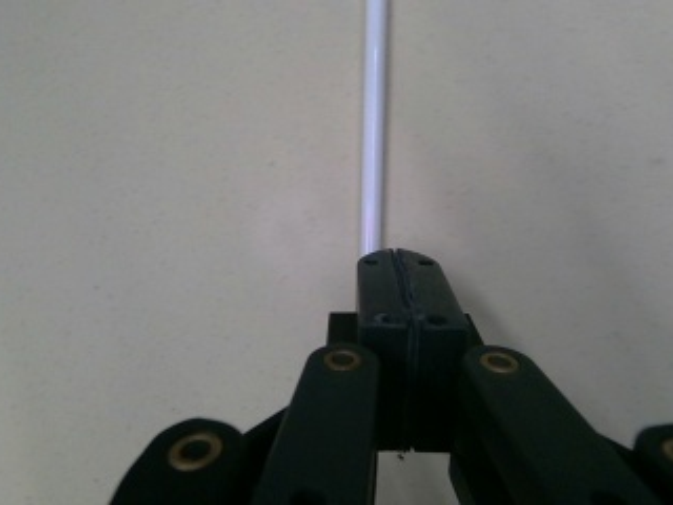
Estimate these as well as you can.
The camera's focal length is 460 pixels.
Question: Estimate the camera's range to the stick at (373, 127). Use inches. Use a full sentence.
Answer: Measured from the camera, the stick at (373, 127) is 5.1 in away.

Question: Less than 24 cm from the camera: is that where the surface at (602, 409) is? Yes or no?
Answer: Yes

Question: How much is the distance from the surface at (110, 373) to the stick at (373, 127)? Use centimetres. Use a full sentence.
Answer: The 3D distance between the surface at (110, 373) and the stick at (373, 127) comes to 9.8 cm.

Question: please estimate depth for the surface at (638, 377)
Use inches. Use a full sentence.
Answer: Seen from the camera, the surface at (638, 377) lies at a depth of 4.0 in.

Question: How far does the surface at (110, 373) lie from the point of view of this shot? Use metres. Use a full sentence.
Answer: The distance between the lens and the surface at (110, 373) is 0.123 m.

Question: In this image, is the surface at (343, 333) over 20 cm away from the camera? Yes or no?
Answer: No

